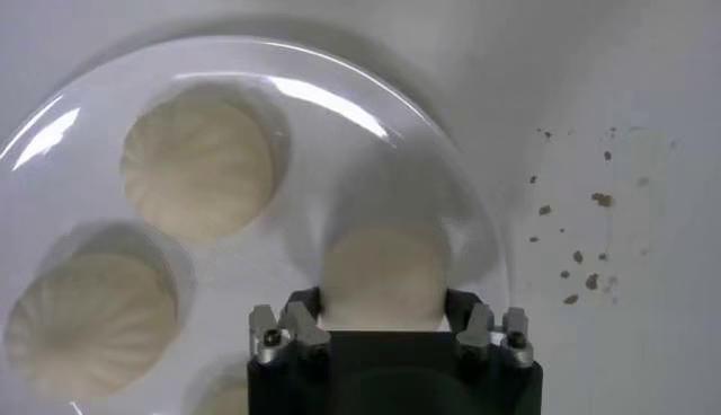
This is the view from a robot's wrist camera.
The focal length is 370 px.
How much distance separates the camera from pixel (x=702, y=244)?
approx. 25.0cm
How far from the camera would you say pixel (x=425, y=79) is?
approx. 23.4cm
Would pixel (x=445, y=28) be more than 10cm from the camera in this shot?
yes
